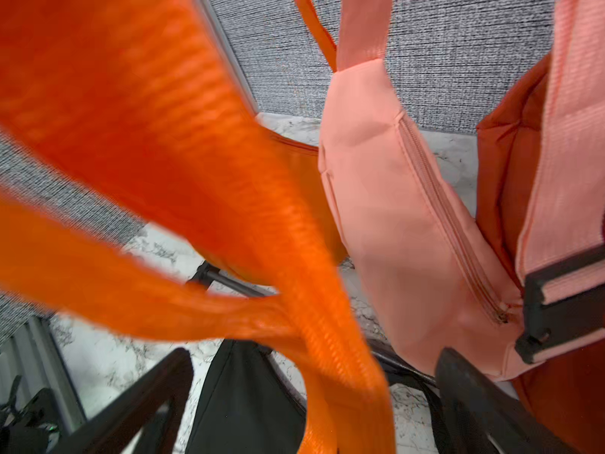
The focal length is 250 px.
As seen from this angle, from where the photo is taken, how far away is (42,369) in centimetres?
48.0

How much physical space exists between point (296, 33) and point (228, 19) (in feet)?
0.690

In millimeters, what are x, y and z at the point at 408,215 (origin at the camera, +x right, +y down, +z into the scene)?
(87, -9, 204)

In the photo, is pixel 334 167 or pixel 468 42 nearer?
pixel 334 167

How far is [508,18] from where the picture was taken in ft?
1.148

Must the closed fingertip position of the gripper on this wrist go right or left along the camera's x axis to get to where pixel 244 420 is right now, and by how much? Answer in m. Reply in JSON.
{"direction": "left", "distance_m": 0.075}

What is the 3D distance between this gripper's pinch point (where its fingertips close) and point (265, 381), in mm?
280

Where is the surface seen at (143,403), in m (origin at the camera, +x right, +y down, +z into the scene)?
(-0.041, 0.042, 0.069)

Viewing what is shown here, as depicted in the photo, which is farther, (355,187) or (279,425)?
(279,425)

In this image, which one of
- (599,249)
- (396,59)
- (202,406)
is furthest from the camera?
(396,59)

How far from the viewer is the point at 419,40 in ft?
1.426

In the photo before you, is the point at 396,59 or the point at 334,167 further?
the point at 396,59

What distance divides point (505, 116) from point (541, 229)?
105mm

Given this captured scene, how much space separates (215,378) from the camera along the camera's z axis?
0.359 meters

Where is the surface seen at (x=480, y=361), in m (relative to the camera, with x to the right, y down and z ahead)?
(0.141, 0.099, 0.195)

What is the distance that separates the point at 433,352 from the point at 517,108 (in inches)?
7.34

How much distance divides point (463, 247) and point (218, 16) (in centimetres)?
76.7

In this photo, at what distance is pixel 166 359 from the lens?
83 mm

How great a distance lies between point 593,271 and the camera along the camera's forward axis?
0.101m

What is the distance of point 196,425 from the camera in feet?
1.098

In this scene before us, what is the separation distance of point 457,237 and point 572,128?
131mm

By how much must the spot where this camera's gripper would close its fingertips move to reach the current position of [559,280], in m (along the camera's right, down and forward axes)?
(0.103, -0.027, 0.006)

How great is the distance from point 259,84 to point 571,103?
2.545 ft

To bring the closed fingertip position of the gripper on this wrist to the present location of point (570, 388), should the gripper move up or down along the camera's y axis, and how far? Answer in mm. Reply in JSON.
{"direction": "down", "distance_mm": 64}

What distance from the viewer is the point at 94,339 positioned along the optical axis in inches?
19.33

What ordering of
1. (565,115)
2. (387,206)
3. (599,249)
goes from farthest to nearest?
(387,206) → (599,249) → (565,115)

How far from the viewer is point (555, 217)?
9.8 cm
